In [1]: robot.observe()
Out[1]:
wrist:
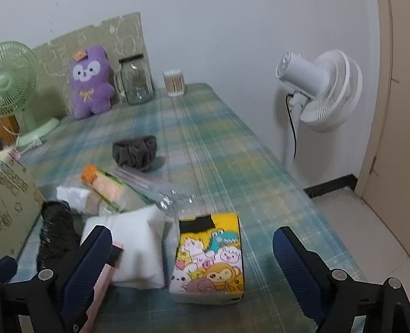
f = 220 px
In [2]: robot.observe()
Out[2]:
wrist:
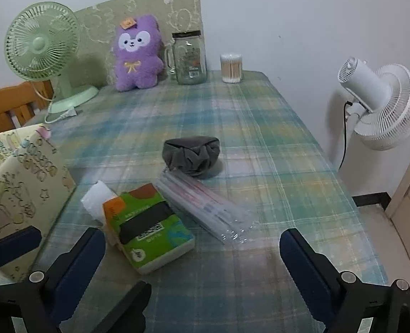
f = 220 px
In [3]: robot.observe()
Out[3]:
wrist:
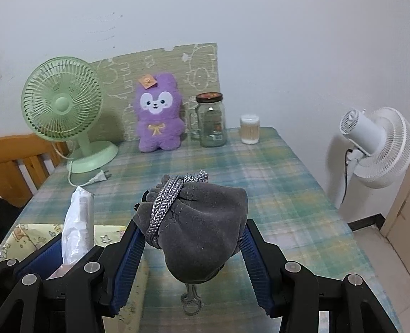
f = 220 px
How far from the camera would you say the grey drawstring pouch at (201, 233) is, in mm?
Depth: 96 mm.
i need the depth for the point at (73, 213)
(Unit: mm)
124 mm, roughly.
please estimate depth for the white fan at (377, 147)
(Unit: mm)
It's roughly 550 mm from the lens.
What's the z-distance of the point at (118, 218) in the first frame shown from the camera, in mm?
181 mm or so.
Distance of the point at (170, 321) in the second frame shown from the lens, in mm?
Roughly 131 mm.
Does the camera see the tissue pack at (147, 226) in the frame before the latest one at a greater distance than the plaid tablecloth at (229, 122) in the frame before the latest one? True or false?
false
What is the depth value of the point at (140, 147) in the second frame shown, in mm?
About 317 mm.
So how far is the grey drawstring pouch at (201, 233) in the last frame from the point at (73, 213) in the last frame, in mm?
89 mm or so.
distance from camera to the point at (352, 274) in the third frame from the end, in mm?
Its depth is about 136 mm.
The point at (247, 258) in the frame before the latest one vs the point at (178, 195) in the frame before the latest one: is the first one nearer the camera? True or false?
true
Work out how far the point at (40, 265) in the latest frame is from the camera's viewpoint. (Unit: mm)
Roughly 95 mm.
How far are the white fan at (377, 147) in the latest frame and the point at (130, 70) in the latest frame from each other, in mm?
About 810 mm apart.
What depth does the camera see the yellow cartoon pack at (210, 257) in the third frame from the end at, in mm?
151 mm.
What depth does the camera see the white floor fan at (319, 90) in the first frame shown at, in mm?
579 mm from the camera.
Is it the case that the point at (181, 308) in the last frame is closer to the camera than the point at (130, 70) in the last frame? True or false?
true
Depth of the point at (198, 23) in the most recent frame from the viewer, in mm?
Roughly 538 mm from the viewpoint.
